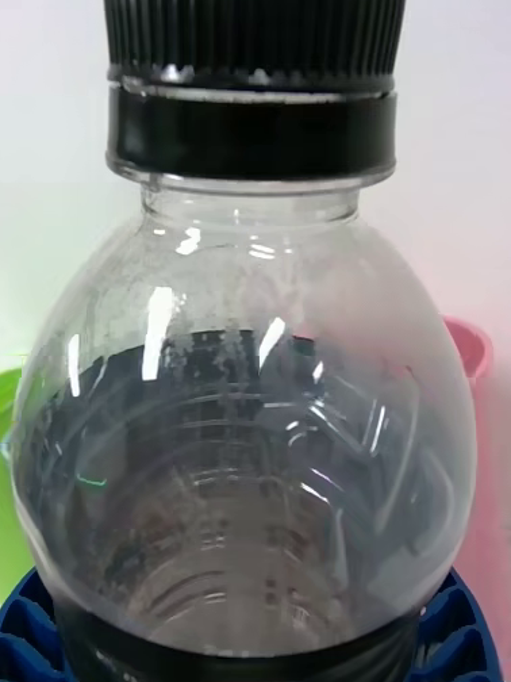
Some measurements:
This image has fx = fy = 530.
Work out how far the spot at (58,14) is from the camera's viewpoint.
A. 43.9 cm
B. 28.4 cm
A
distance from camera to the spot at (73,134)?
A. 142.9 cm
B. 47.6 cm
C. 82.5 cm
B
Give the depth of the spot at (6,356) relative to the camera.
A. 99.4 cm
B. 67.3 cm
B
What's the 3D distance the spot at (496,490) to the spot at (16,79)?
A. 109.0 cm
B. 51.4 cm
B
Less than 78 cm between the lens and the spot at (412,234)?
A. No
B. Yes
B
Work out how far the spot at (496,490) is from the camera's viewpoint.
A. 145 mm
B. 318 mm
B
